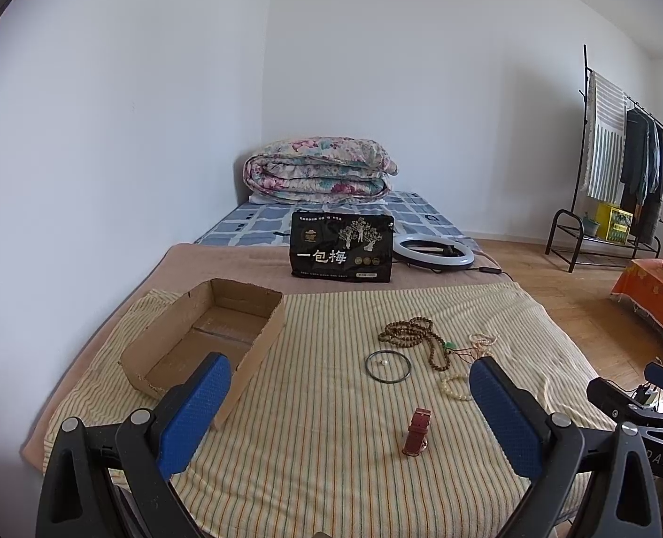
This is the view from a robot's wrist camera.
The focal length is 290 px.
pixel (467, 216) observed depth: 1.9 m.
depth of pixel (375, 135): 1.7 m.
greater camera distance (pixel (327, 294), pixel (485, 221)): Pixel (485, 221).
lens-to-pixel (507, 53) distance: 1.4 m.
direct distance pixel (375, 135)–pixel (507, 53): 1.3 m.
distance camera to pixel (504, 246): 1.9 m.
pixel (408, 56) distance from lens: 1.5 m.
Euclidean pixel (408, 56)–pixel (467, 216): 1.2 m.
